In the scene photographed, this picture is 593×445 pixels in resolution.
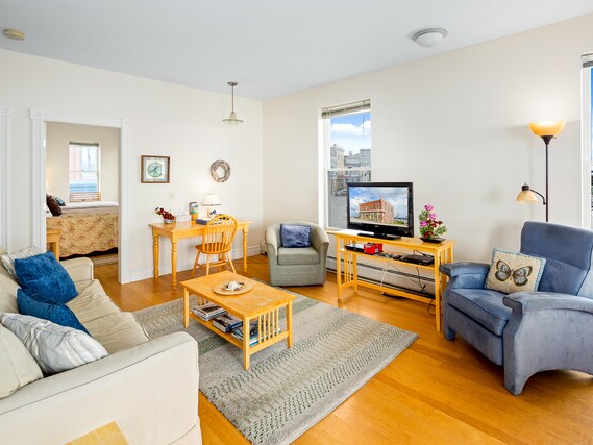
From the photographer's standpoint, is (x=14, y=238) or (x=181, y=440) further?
(x=14, y=238)

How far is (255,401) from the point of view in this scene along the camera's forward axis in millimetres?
2057

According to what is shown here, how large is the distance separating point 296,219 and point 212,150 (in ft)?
5.36

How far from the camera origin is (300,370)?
2.38 meters

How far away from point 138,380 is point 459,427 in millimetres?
1630

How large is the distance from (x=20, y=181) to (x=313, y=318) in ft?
11.0

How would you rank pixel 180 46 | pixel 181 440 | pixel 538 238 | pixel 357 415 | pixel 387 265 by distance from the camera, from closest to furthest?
pixel 181 440 < pixel 357 415 < pixel 538 238 < pixel 180 46 < pixel 387 265

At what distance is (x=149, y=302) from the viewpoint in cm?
373

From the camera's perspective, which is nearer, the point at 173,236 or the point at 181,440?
the point at 181,440

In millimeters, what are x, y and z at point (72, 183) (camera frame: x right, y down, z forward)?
(-4944, -852, 7719)

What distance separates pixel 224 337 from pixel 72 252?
3902 mm

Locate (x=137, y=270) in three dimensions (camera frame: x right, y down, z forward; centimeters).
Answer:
(-208, 63, 455)

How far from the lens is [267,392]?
7.03ft

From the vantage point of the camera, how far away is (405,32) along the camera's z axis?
3.07 m

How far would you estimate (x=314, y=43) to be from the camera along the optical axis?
3311 mm

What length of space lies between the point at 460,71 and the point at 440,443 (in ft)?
10.8

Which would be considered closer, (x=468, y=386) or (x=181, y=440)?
(x=181, y=440)

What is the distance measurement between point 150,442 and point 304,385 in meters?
1.10

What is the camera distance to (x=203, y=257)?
17.1ft

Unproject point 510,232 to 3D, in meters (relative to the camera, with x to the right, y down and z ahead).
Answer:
(2.01, 0.10, 3.18)

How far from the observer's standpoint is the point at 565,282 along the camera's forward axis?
92.5 inches

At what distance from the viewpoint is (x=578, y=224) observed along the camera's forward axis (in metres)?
2.83

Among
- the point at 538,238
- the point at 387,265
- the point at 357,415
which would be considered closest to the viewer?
the point at 357,415
